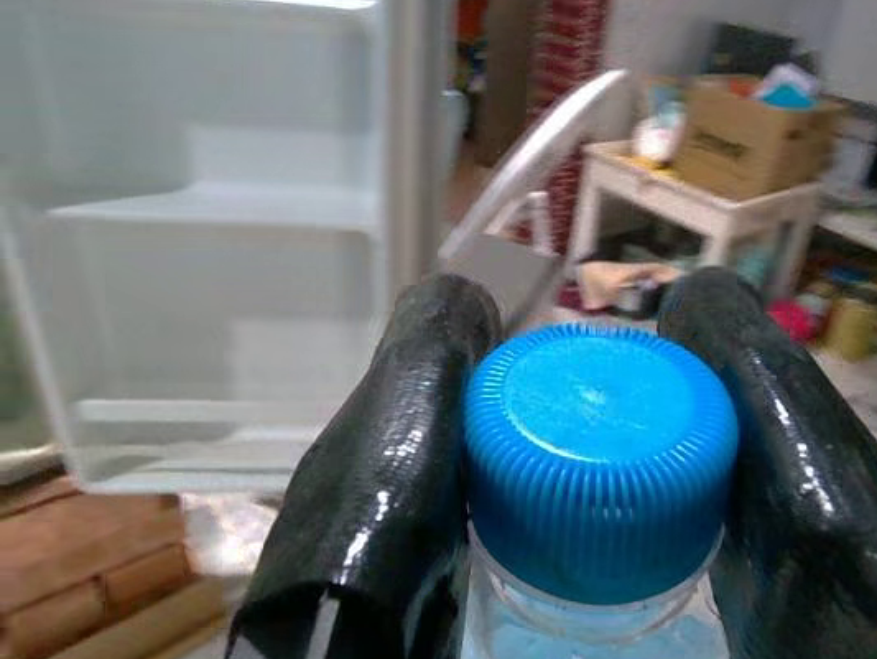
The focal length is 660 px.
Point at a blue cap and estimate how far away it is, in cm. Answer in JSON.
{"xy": [601, 432], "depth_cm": 6.5}
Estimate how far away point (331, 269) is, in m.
0.700
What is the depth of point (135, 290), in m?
0.669
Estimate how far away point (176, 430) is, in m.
0.721
